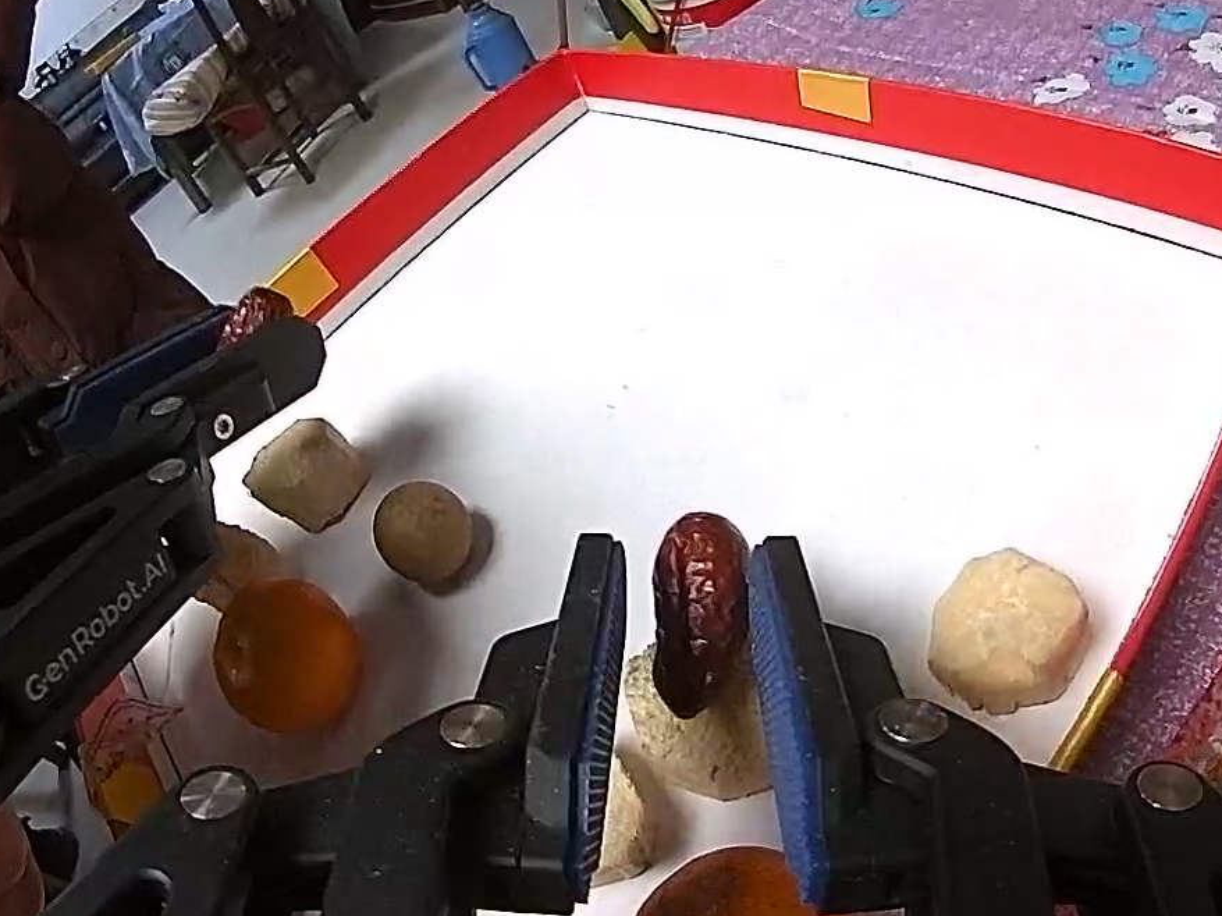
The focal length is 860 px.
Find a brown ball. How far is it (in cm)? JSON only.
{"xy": [425, 529], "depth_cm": 17.3}
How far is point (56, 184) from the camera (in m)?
0.699
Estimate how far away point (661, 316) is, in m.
0.223
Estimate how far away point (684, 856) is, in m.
0.121
